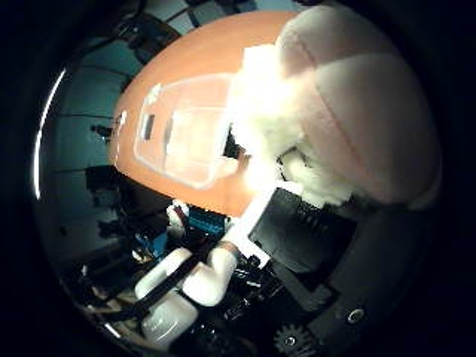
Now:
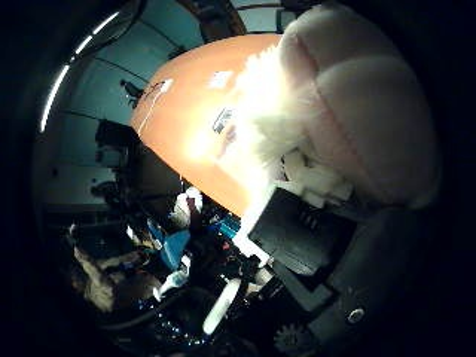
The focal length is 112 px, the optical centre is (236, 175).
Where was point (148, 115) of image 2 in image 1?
[117, 148]
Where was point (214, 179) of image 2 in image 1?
[167, 179]
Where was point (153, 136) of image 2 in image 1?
[125, 164]
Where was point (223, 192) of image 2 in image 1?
[176, 188]
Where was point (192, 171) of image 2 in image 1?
[153, 180]
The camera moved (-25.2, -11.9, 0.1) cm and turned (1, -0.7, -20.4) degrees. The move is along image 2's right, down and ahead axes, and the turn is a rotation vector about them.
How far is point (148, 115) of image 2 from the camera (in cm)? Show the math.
Match in image 1: (117, 148)
Lens distortion: too large to triangulate
Estimated depth: about 99.1 cm
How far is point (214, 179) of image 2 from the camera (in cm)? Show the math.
Match in image 1: (167, 179)
Lens distortion: too large to triangulate
Estimated depth: about 57.0 cm
